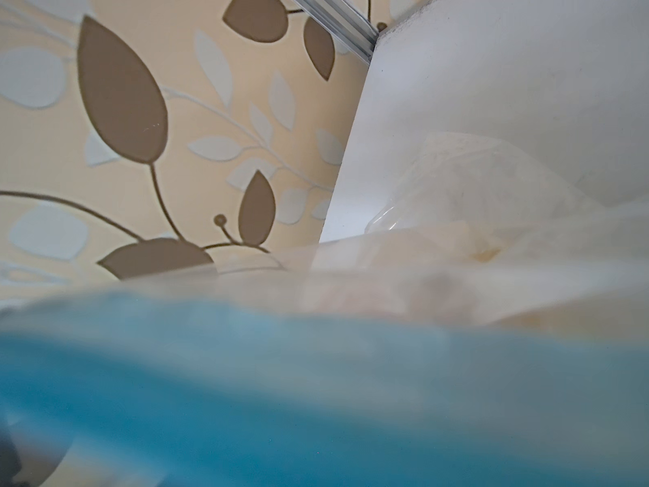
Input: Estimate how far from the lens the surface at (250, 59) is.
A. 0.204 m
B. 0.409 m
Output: B
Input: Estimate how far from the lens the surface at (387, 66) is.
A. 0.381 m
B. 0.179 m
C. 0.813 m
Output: A
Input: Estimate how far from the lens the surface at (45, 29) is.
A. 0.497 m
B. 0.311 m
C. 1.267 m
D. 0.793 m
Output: B
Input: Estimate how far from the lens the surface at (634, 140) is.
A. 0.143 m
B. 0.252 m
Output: A
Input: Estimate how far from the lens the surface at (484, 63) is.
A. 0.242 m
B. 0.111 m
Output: A
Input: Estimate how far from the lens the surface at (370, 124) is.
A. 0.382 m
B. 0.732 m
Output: A
